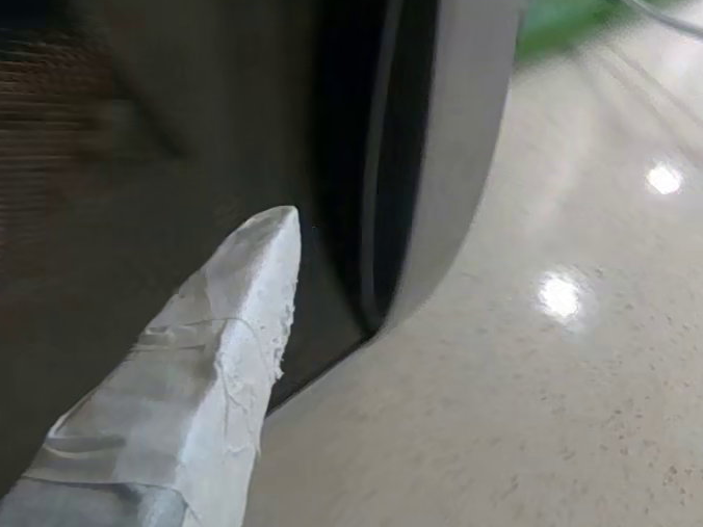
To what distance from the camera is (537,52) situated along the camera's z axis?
1.625 feet

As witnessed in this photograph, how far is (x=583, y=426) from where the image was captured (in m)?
0.33

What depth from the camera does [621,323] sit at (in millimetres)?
365

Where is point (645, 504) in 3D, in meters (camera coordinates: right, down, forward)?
(0.142, 0.117, 0.305)

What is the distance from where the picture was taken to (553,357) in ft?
1.15

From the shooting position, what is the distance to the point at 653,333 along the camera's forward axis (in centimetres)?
36.2

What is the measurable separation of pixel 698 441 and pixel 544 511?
9.7 cm

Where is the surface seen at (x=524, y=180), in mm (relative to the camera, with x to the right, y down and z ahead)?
(113, -54, 424)

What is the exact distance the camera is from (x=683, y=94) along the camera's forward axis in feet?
1.59

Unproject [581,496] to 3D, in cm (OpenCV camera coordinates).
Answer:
(11.0, 11.2, 30.6)

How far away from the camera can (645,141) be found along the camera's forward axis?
0.45 m

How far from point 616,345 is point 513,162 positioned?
14.2 centimetres

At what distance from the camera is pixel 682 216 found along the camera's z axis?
0.41 metres

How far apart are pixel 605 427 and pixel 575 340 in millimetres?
51

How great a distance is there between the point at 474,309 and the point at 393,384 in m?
0.07

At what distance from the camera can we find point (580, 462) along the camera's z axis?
1.038ft

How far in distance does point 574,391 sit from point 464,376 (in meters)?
0.06
